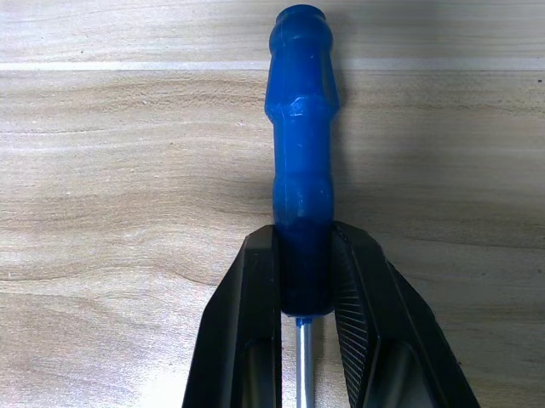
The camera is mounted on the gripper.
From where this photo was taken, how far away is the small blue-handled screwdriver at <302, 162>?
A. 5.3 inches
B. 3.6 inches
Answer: B. 3.6 inches
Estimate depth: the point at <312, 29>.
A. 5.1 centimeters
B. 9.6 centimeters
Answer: B. 9.6 centimeters
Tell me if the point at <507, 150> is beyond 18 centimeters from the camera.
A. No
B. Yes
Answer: A. No
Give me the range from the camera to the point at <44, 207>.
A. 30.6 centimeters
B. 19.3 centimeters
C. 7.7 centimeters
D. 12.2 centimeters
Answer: D. 12.2 centimeters
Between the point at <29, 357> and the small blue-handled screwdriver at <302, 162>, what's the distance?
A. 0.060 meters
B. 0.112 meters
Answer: B. 0.112 meters
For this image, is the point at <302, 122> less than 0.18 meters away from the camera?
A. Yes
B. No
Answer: A. Yes
